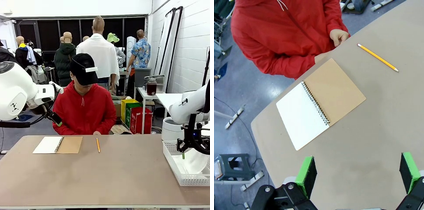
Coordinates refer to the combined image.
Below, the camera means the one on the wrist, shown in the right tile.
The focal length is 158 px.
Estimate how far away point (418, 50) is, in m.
0.458
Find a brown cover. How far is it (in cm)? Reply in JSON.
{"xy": [334, 89], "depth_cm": 51.2}
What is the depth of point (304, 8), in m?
0.506
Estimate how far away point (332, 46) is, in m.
0.681
